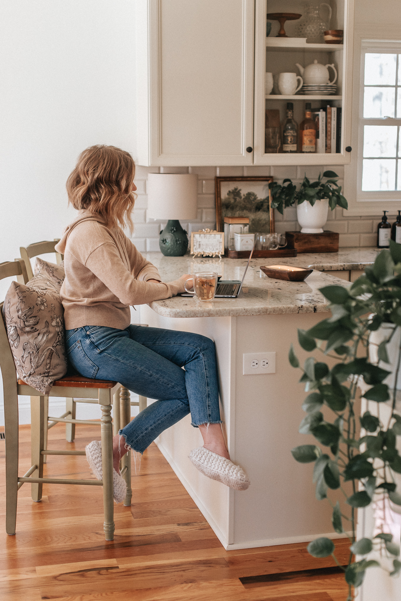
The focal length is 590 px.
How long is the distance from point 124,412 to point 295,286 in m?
0.87

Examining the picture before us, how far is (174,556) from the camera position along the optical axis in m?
2.04

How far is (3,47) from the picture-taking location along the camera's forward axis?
9.65ft

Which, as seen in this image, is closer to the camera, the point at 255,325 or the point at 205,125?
the point at 255,325

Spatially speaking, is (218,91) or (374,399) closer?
(374,399)

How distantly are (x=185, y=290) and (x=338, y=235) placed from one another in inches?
56.1

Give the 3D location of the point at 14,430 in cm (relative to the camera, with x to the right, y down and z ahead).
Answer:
(-68, 47, 214)

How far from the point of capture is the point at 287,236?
3.27 m

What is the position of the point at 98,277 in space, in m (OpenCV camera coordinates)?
(-0.35, -0.08, 1.99)

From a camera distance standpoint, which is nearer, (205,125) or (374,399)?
(374,399)

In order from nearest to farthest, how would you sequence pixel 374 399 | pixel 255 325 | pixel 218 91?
pixel 374 399 → pixel 255 325 → pixel 218 91

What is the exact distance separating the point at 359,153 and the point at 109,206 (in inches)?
75.8

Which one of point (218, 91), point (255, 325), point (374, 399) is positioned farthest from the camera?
point (218, 91)

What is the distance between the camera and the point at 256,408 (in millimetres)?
2027

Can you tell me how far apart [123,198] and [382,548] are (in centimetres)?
152

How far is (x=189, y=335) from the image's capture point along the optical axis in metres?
2.20

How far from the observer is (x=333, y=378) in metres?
0.90

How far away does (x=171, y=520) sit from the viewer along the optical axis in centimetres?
228

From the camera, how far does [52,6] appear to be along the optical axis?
9.72 ft

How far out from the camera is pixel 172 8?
2736mm

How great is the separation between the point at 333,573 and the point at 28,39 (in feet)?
9.12

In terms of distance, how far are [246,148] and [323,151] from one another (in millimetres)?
446

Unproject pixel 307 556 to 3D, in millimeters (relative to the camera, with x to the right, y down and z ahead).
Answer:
(373, 891, 2037)
